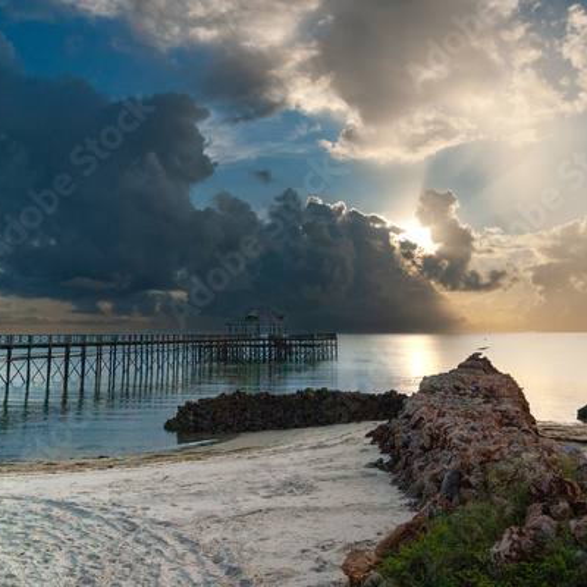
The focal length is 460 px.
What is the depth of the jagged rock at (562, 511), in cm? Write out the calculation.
Endpoints: (548, 509), (572, 509)
Physical size ≈ 24.1 cm
Size in the image = 572 − 548 = 24 px
Depth = focal length × physical size ÷ size in the image = 460 × 24.1 ÷ 24 = 461.9 cm
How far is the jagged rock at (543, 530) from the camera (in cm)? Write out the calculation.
Endpoints: (525, 526), (557, 526)
Physical size ≈ 31.2 cm
Size in the image = 557 − 525 = 32 px
Depth = focal length × physical size ÷ size in the image = 460 × 31.2 ÷ 32 = 448.5 cm
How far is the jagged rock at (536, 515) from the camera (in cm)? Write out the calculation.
Endpoints: (536, 502), (536, 528)
Physical size ≈ 26.8 cm
Size in the image = 528 − 502 = 26 px
Depth = focal length × physical size ÷ size in the image = 460 × 26.8 ÷ 26 = 474.2 cm
